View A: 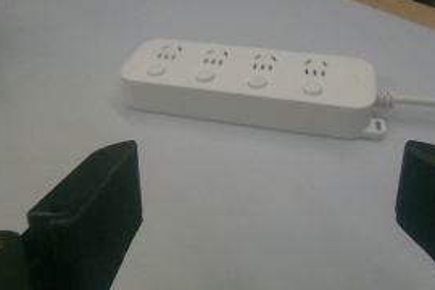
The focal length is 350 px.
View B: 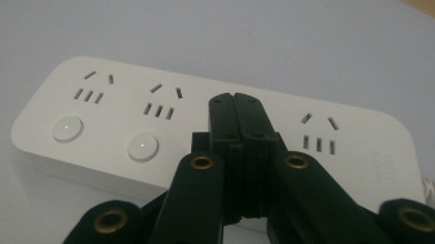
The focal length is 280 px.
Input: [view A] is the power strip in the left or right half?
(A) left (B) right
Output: (B) right
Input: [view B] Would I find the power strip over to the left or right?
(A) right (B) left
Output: (B) left
